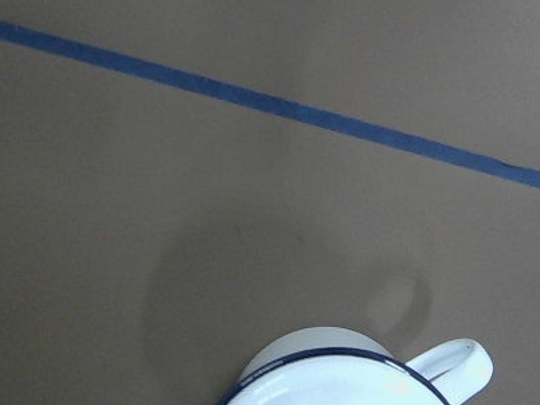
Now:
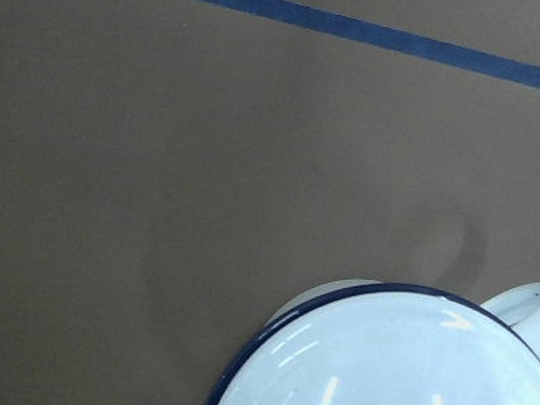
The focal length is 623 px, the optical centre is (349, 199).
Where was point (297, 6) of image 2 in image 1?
[287, 102]
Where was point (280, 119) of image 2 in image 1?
[271, 196]
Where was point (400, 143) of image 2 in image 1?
[371, 218]
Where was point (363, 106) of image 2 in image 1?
[341, 187]
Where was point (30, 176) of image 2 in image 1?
[60, 242]
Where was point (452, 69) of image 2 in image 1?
[415, 157]
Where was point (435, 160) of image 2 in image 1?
[400, 233]
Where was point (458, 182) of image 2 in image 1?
[418, 251]
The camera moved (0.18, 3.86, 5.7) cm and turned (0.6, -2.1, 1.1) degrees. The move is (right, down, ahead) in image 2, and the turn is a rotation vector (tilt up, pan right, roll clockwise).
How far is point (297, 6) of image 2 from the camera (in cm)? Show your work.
Match in image 1: (287, 102)
Lens distortion: small
Corrected for the turn = (287, 102) rotated by (-0.6, 2.1, -1.1) degrees = (308, 110)
Shift in y = 110 - 6 = 104 px
Pixels from centre = 110 - 199 = -89 px
Depth = (focal length × move down - pixels from centre × move ahead) / shift = (623 × 3.86 - (-89) × 5.7) / 104 = (2404.78 - (-507.3)) / 104 = 2912.08 / 104 = 28.0 cm
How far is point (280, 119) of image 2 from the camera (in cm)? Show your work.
Match in image 1: (271, 196)
Lens distortion: small
Corrected for the turn = (271, 196) rotated by (-0.6, 2.1, -1.1) degrees = (294, 204)
Shift in y = 204 - 119 = 85 px
Pixels from centre = 204 - 199 = 5 px
Depth = (focal length × move down - pixels from centre × move ahead) / shift = (623 × 3.86 - 5 × 5.7) / 85 = (2404.78 - 28.5) / 85 = 2376.28 / 85 = 28.0 cm
